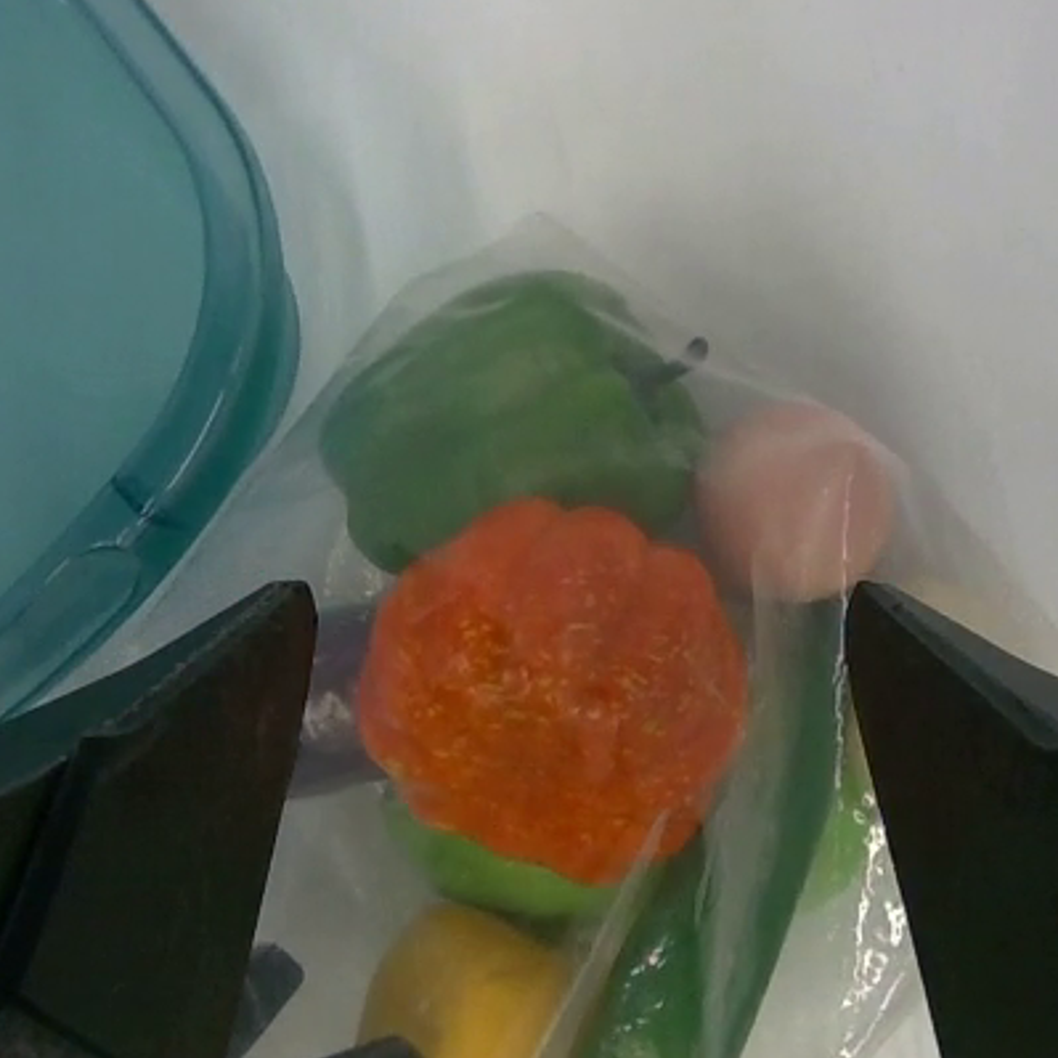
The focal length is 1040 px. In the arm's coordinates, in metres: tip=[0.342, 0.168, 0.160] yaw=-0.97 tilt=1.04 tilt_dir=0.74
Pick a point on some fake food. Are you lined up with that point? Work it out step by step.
Fake food: pixel (552, 682)
Where the gripper would land, going straight down: (646, 617)
Offset right in the picture: about -0.018 m
Offset up in the picture: about -0.012 m
Picture right, in the arm's axes = (cos(yaw), sin(yaw)) = (cos(-0.97), sin(-0.97)) = (0.565, -0.825)
Picture up, in the arm's axes = (-sin(yaw), cos(yaw)) = (0.825, 0.565)
Move = offset right * picture right + offset up * picture up = -0.018 * (0.565, -0.825) + (-0.012) * (0.825, 0.565) = (-0.020, 0.008) m
New position = tip + move = (0.342, 0.168) + (-0.020, 0.008) = (0.322, 0.176) m
Length of the move = sqrt((-0.020)^2 + 0.008^2) = 0.022 m
Lined up (within 0.02 m)? 0.022 >= 0.02, so no
